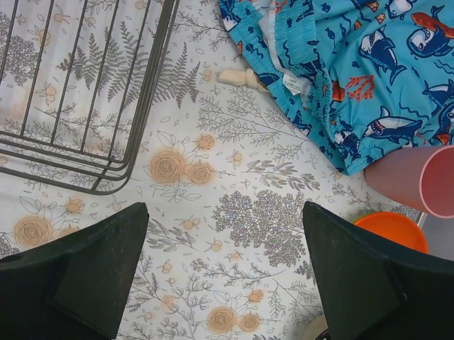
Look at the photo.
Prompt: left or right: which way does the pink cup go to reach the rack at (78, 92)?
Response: left

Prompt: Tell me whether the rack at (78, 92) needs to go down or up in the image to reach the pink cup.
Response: down

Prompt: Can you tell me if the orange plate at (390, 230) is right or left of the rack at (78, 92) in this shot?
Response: right

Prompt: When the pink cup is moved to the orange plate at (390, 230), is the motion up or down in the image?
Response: down

